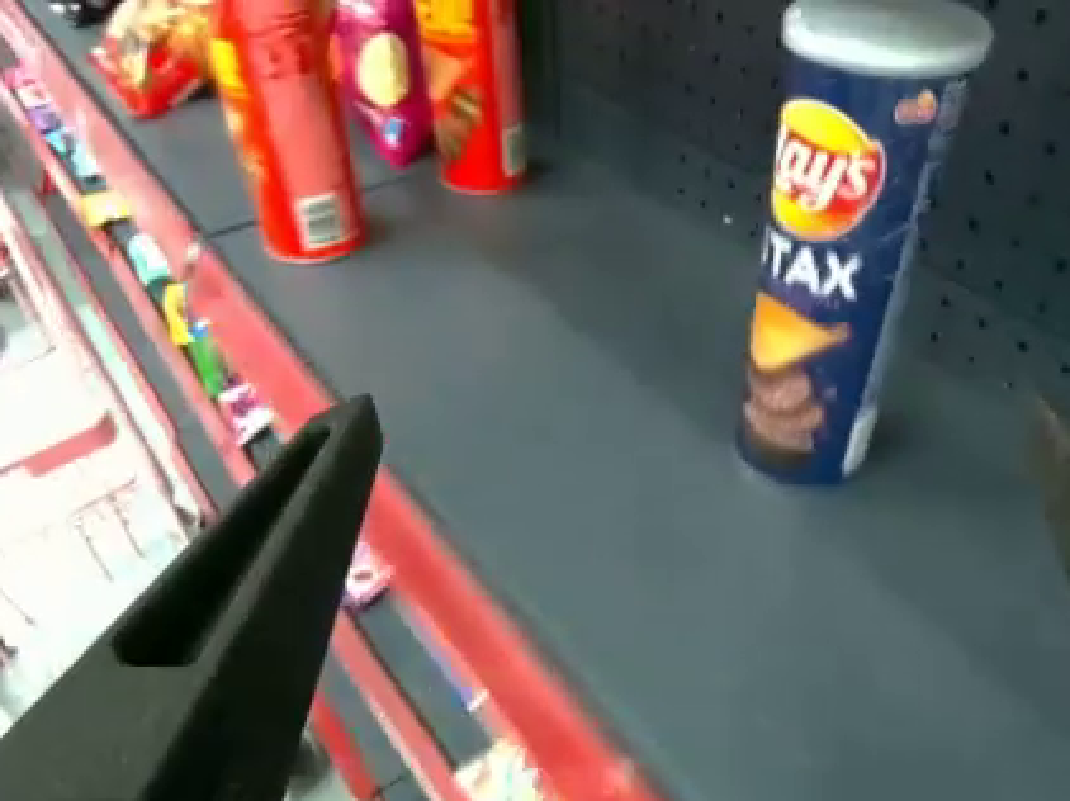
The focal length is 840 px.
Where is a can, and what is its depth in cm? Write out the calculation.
Pixel: (485, 112)
Edge pixels: (433, 96), (521, 90)
Size in the image = √((521 - 433)² + (96 - 90)²) = 88 px
Physical size ≈ 6.0 cm
Depth = focal length × physical size / size in the image = 840 × 6.0 / 88 = 57.3 cm
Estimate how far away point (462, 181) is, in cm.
60.4
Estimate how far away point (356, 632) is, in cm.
82.7
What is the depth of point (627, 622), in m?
0.345
